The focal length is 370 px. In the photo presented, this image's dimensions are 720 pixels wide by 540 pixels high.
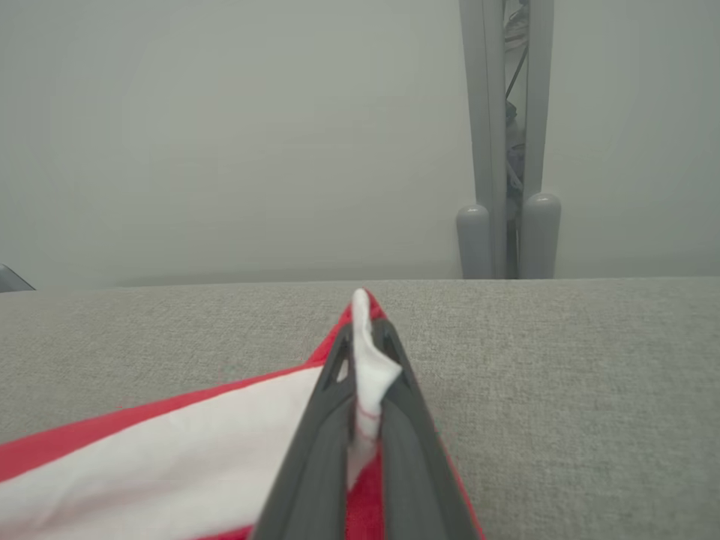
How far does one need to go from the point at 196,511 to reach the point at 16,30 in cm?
55.8

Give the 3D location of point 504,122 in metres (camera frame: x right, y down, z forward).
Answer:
(0.137, -0.141, 0.364)

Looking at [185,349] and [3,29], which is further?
[3,29]

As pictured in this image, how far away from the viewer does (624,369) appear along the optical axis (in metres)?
0.132

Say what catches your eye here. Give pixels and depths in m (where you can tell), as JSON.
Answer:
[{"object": "garment", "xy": [130, 466]}, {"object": "grey post", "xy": [488, 151], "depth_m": 0.386}]

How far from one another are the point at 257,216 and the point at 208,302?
11.23 inches

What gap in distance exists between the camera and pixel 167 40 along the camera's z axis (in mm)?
390

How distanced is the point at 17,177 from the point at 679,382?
2.519 feet

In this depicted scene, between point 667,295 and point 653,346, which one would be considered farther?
point 667,295

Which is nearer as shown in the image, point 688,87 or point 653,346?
point 653,346

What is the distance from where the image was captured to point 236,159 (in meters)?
0.464

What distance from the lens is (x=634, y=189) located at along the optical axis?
39.1 cm

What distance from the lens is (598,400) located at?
0.124m

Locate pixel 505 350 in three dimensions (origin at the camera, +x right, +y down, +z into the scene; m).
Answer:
(0.060, 0.034, 0.152)

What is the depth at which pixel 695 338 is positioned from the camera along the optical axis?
0.134 meters

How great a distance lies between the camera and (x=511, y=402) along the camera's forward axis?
13.2 centimetres

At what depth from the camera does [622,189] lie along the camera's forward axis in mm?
394

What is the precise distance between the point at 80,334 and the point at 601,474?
0.314 metres
